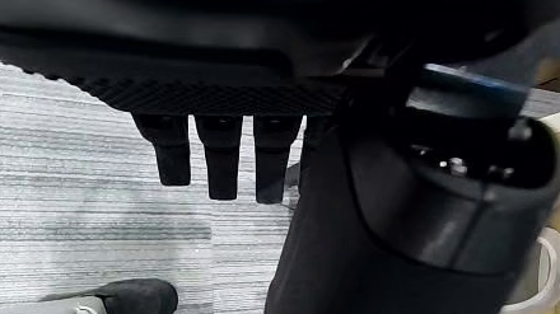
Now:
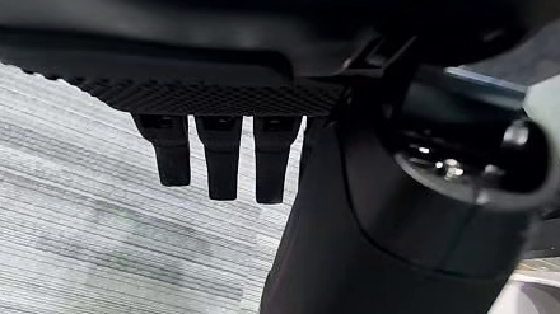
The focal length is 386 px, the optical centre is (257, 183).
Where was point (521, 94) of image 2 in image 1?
on the gripper
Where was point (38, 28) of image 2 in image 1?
on the gripper
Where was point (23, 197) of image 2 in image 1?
out of view
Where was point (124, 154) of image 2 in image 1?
[49, 124]
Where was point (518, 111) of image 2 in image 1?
on the gripper
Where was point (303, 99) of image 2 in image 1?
on the gripper
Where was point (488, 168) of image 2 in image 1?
on the gripper
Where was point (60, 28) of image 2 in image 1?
on the gripper
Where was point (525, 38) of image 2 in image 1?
on the gripper
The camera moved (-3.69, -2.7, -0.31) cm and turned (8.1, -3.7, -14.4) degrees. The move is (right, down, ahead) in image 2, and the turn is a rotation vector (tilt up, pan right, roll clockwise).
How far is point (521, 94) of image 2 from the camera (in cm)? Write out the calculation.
In image 1: it moves with the camera, so can't triangulate
Depth by eye ≈ 6.1 cm
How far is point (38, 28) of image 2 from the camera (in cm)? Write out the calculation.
In image 1: it moves with the camera, so can't triangulate
Depth by eye ≈ 5.2 cm
